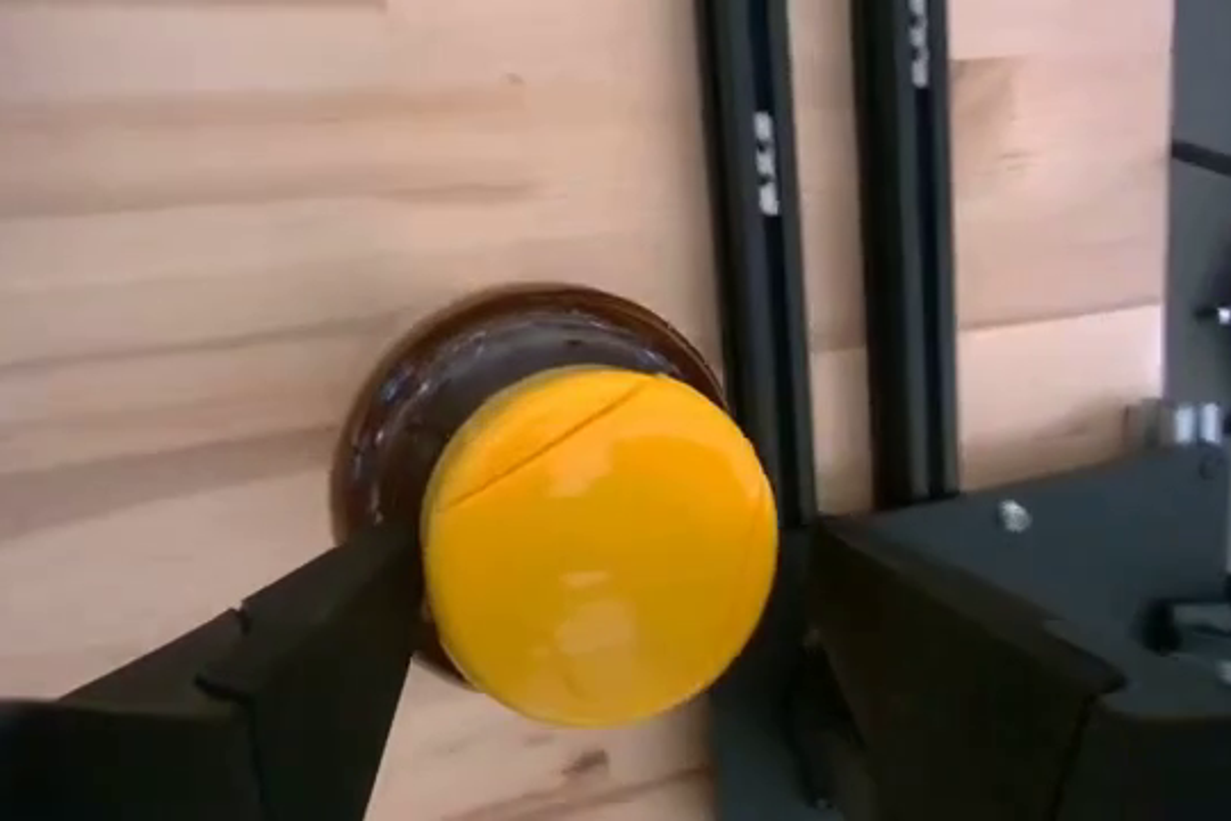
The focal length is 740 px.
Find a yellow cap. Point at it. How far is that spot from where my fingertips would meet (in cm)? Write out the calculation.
Where the fingertips would meet: pixel (625, 539), depth ≈ 10.9 cm
Yellow cap: pixel (600, 511), depth ≈ 9.4 cm
Forward = object depth − fingertip depth = 9.4 − 10.9 = -1.5 cm
Right of the fingertips ≈ -0.5 cm
Down from the fingertips ≈ -0.6 cm
Straight-line distance = √(forward² + right² + down²) = √((-1.5)² + (-0.5)² + (-0.6)²) = 1.7 cm
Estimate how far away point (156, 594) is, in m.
0.209
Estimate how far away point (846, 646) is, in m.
0.095
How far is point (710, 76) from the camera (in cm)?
22.9
